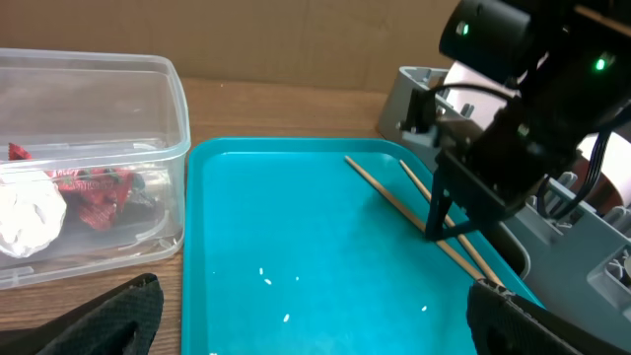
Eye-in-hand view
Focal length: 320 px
Looking at the gripper, is the white napkin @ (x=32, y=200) off to its left or its right? Tell me briefly.
Measured against the claw, the white napkin lies left.
Please tell me the depth of the white napkin as seen from the camera. Answer in a sentence.
The white napkin has a depth from the camera of 22.4 cm.
